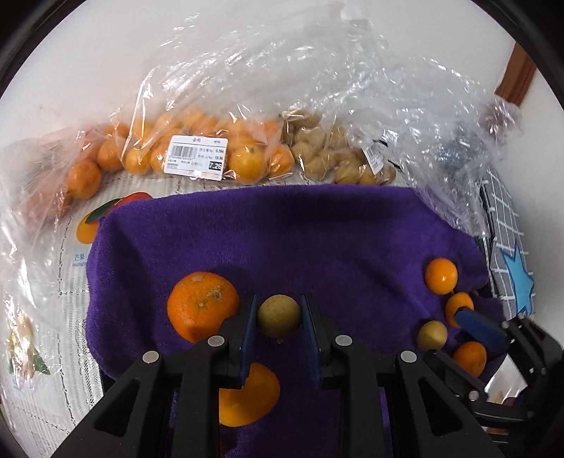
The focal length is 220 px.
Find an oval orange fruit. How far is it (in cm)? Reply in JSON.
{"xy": [202, 299], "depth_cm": 10.4}
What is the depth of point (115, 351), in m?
0.08
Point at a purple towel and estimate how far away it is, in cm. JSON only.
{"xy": [359, 247], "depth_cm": 17.2}
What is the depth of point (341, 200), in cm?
16.2
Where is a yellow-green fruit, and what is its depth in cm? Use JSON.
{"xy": [279, 317], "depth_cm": 10.5}
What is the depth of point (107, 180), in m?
0.17
